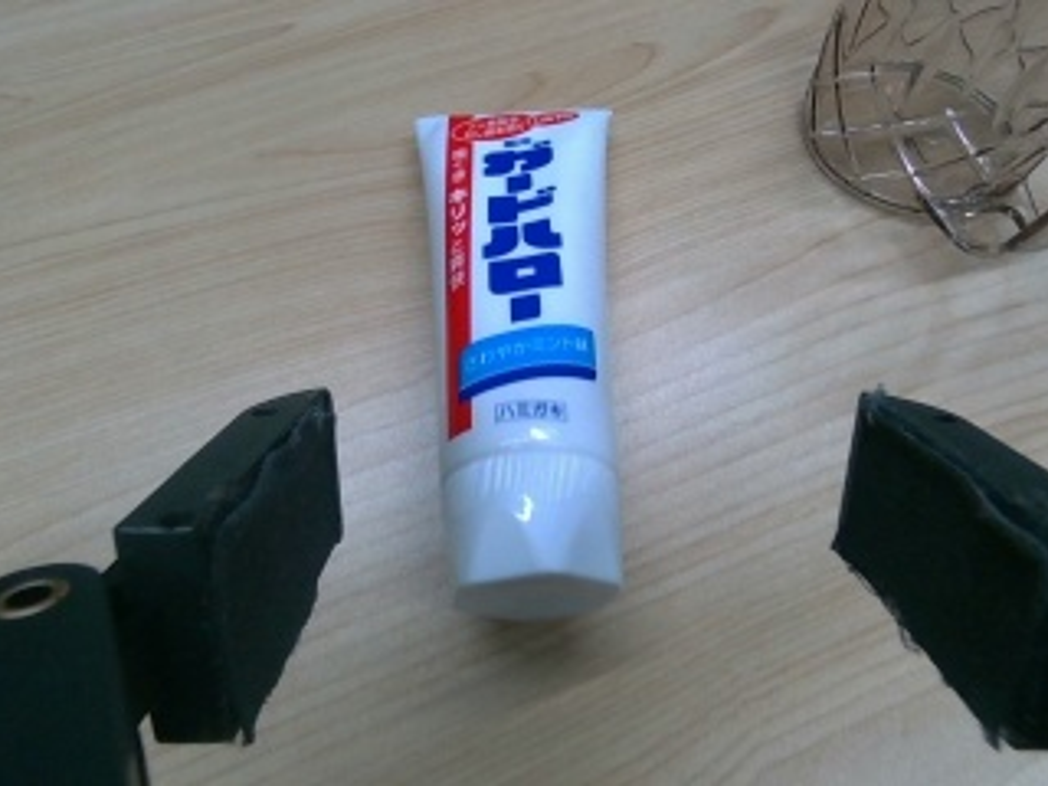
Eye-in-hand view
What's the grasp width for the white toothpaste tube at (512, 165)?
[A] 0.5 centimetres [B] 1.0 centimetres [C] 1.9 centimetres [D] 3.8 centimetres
D
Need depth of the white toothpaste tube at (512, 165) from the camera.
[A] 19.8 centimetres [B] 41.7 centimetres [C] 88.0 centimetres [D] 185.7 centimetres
A
